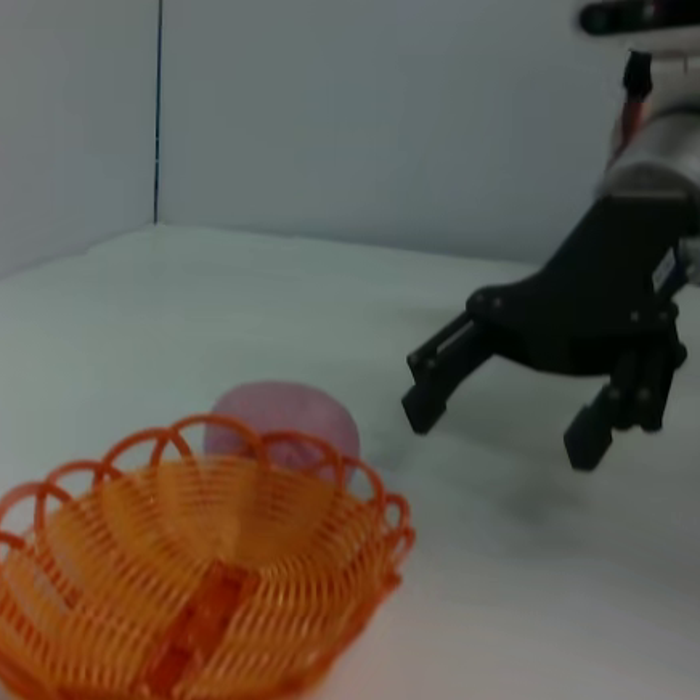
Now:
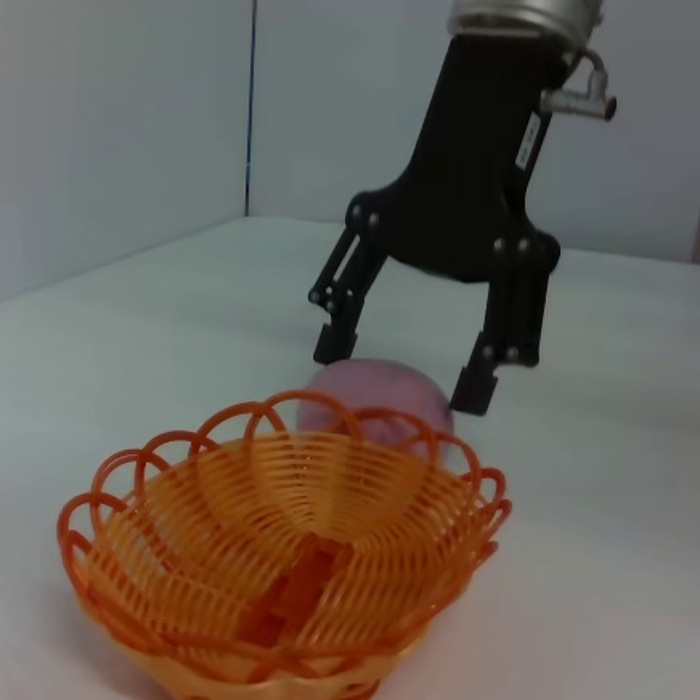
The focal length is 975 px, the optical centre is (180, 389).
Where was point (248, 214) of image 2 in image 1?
[157, 220]
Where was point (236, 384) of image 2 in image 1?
[144, 402]
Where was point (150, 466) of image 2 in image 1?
[51, 498]
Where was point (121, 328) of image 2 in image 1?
[25, 342]
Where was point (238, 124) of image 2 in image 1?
[145, 131]
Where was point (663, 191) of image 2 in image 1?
[558, 204]
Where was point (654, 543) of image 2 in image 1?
[552, 562]
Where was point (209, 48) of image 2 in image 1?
[115, 55]
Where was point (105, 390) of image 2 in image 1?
[8, 410]
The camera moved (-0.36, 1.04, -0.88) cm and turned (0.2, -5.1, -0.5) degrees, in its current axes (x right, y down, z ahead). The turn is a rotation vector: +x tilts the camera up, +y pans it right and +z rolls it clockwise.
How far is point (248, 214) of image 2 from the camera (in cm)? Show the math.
Match in image 1: (157, 220)
Lens distortion: small
Without the rotation = (157, 220) rotated by (-0.2, 5.1, 0.5) degrees = (245, 223)
Disparity in y = 223 - 214 = 9 px, too small to triangulate
Depth by eye ≈ 87.0 cm
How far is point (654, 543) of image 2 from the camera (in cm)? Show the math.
Match in image 1: (552, 562)
Lens distortion: small
Without the rotation = (552, 562) rotated by (-0.2, 5.1, 0.5) degrees = (654, 576)
Disparity in y = 576 - 543 = 33 px
Pixels from centre = 576 - 389 = 187 px
Depth = (focal length * move down - pixels from centre * move ahead) / disparity = (975 * 1.04 - 187 * (-0.88)) / 33 = (1014 - (-164.56)) / 33 = 1178.56 / 33 = 35.7 cm
